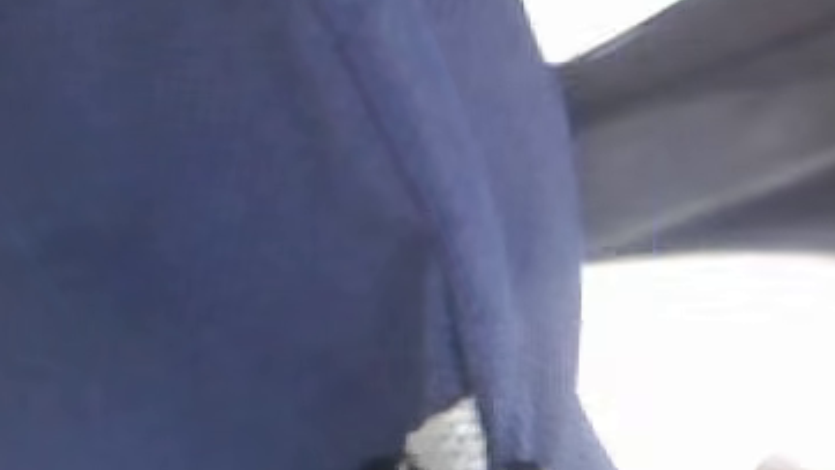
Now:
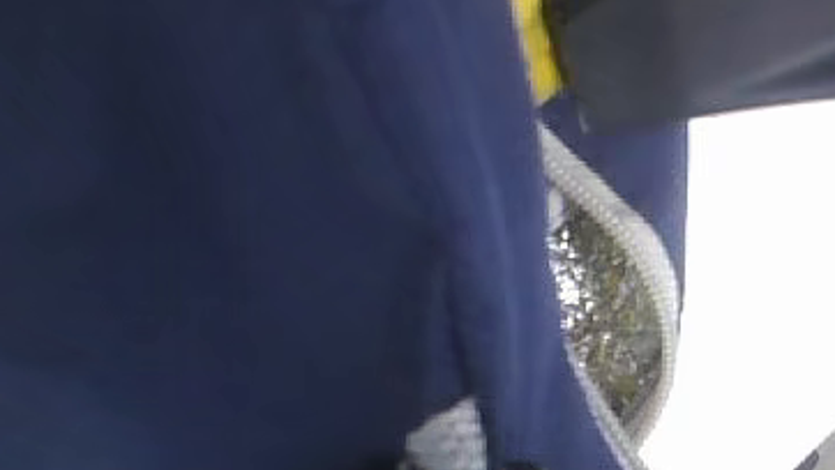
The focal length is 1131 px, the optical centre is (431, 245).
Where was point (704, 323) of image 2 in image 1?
[606, 388]
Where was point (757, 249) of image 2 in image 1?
[657, 316]
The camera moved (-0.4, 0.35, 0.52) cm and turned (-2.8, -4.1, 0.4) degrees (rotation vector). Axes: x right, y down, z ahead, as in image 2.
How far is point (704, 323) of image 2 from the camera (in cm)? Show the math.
Match in image 1: (606, 388)
Lens distortion: small
With the camera's turn undone = (606, 388) rotated by (2.8, 4.1, -0.4) degrees = (690, 332)
Shift in x = 690 - 704 = -14 px
Pixels from centre = 690 - 431 = 259 px
Depth = (focal length * move right - pixels from centre * move ahead) / shift = (1131 * (-0.4) - 259 * 0.52) / (-14) = (-452.4 - 134.68) / (-14) = -587.08 / (-14) = 41.9 cm
